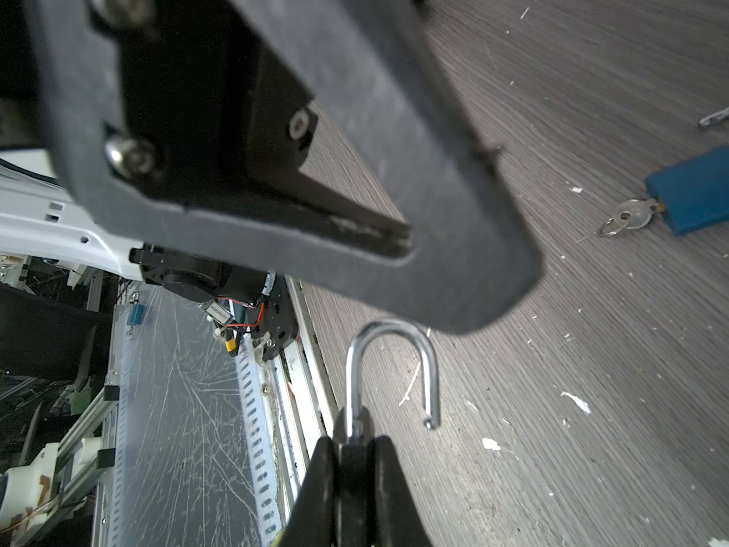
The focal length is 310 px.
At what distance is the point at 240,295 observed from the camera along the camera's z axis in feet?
1.198

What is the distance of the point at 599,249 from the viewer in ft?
0.681

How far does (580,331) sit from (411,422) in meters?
0.136

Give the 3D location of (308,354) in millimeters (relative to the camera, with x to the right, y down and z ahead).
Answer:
(-62, 84, 334)

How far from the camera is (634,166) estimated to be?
208mm

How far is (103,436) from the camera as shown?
59.4 cm

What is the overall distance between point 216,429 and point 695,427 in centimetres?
44.0

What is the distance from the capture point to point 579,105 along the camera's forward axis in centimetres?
23.9

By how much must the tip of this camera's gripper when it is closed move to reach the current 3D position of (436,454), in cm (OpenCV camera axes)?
(5.9, 7.7, 13.8)

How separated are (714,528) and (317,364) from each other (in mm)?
280

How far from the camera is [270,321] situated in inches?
14.59

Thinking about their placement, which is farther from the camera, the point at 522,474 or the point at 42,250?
the point at 42,250

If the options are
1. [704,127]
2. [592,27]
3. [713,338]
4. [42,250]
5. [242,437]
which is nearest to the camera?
[713,338]

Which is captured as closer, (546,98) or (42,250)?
(546,98)

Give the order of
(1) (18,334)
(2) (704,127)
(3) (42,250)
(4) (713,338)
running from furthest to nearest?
(1) (18,334) > (3) (42,250) > (2) (704,127) > (4) (713,338)

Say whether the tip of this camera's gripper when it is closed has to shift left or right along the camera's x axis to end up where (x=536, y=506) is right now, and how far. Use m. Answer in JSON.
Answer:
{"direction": "right", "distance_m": 0.110}

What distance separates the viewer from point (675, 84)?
8.18 inches

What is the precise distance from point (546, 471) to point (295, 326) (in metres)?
0.257

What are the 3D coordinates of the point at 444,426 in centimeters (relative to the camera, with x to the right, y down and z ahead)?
(6.0, 10.9, 23.4)

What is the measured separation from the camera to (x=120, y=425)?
1.834ft

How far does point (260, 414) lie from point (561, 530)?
28.8cm

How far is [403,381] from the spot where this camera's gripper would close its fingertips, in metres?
0.177

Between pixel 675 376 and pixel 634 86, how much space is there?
180mm

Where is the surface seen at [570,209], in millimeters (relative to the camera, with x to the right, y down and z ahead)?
(146, -42, 224)

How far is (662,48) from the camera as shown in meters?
0.217

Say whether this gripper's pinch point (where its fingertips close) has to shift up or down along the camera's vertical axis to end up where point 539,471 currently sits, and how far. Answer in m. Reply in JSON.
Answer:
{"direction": "down", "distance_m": 0.064}

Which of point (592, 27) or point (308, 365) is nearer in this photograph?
point (592, 27)
